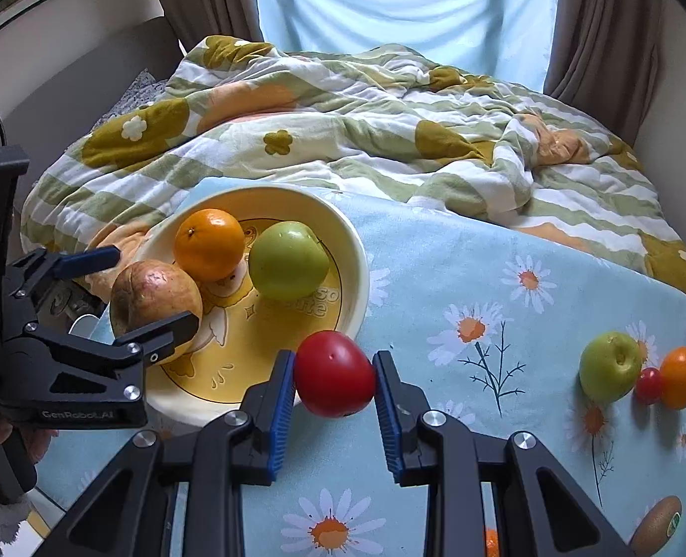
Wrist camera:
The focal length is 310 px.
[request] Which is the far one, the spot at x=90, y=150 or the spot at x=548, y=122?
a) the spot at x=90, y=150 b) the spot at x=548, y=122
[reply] b
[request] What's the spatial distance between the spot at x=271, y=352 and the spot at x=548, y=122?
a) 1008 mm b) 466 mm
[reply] a
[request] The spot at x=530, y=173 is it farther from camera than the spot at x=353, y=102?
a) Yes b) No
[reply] b
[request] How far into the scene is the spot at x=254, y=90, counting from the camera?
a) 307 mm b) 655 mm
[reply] b
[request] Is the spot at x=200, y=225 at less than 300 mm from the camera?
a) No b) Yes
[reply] b
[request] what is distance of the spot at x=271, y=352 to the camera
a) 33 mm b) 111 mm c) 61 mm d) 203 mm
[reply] d
